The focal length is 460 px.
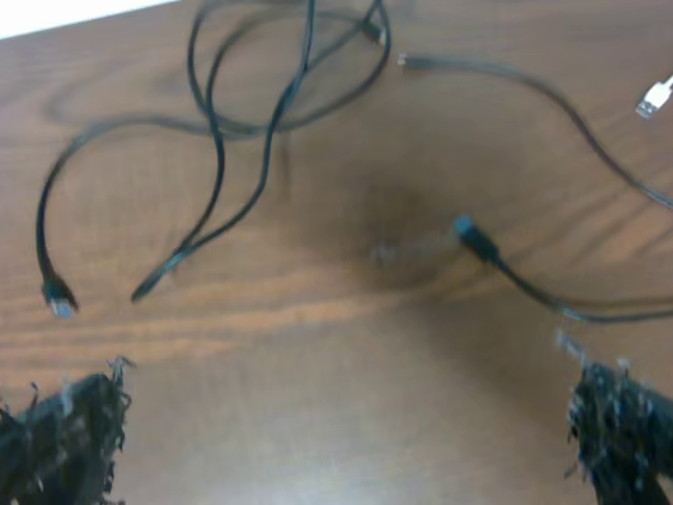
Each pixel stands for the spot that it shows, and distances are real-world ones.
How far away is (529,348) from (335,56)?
0.960 feet

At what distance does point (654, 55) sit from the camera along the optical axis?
0.385m

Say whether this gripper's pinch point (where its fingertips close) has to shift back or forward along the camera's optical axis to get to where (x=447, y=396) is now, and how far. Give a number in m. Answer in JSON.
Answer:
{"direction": "forward", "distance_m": 0.209}

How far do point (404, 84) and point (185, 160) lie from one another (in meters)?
0.198

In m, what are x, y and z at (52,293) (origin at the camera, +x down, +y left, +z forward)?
(0.031, 0.214, 0.339)

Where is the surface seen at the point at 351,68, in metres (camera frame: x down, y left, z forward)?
(-0.164, -0.013, 0.403)

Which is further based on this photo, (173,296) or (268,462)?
(173,296)

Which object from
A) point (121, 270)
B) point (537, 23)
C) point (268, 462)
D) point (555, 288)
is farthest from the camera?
point (537, 23)

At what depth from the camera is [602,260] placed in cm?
32.8

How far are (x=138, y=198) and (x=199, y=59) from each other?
0.479 ft

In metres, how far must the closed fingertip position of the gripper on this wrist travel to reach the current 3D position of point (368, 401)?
0.222

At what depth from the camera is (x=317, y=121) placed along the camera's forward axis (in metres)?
0.386

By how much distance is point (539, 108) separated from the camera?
0.375 meters

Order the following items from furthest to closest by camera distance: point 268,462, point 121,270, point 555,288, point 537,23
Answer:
1. point 537,23
2. point 121,270
3. point 555,288
4. point 268,462

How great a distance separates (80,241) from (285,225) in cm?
16.6

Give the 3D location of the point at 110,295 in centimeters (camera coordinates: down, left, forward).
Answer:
(3.3, 17.3, 34.5)

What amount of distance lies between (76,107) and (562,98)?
426mm

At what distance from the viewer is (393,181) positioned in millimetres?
362

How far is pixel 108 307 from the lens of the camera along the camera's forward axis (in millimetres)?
342

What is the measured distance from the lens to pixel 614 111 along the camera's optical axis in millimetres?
369

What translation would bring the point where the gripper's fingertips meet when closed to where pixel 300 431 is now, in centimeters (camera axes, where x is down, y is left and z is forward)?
(8.5, 2.3, 20.8)

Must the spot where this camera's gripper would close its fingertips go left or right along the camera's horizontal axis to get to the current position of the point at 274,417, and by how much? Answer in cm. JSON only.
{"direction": "left", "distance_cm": 4.2}

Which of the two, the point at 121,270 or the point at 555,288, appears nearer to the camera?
the point at 555,288

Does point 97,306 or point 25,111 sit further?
point 25,111

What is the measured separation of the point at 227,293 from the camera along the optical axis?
339 millimetres

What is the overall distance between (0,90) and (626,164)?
1.816 feet

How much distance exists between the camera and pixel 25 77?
42.5cm
